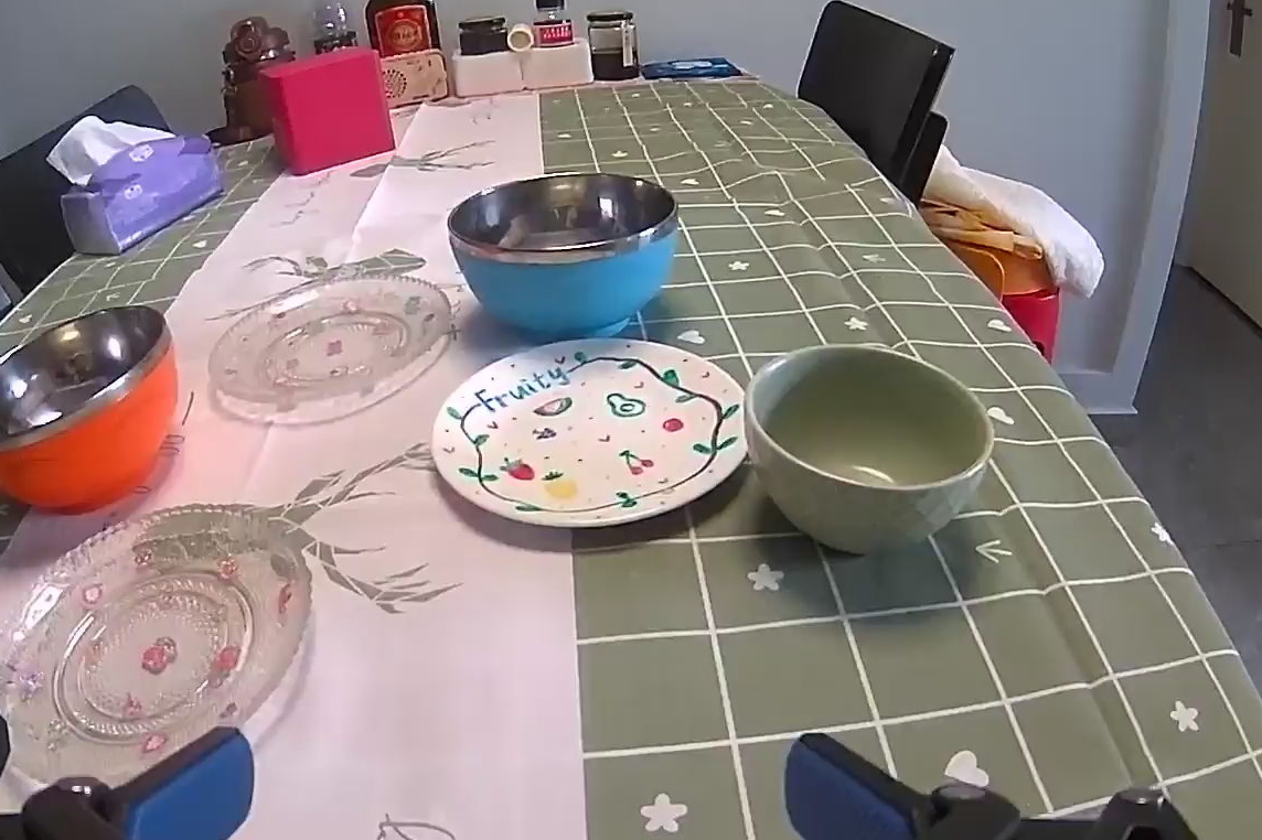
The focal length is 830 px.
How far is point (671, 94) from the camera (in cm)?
93.1
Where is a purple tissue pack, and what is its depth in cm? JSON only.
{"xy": [163, 179], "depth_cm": 74.3}
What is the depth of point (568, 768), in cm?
25.9
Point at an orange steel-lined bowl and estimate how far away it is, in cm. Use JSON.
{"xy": [66, 422], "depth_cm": 33.8}
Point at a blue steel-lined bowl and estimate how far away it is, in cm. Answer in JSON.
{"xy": [556, 254], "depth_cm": 39.8}
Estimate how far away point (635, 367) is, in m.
0.42
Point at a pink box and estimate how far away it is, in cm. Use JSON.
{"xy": [329, 109], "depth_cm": 79.2}
